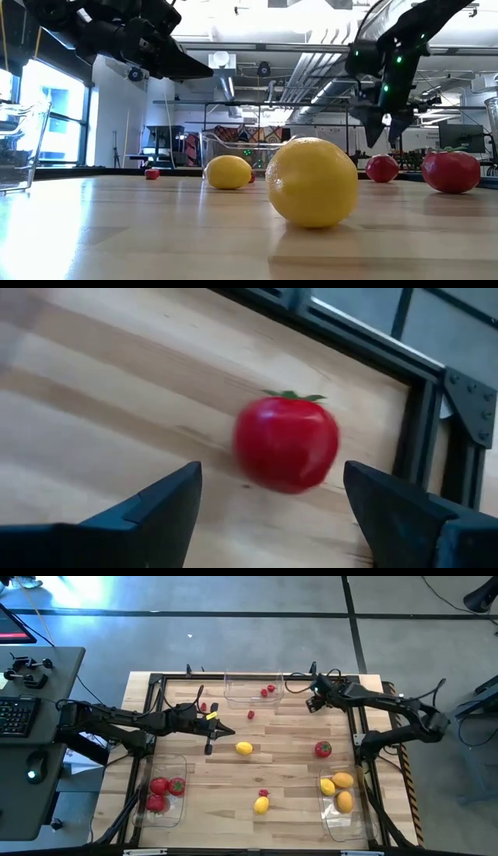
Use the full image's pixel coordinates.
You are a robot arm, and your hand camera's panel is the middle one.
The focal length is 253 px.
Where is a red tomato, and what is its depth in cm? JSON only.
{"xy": [287, 442], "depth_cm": 15.4}
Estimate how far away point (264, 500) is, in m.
0.199
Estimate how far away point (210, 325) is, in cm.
21.7
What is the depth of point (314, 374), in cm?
23.1
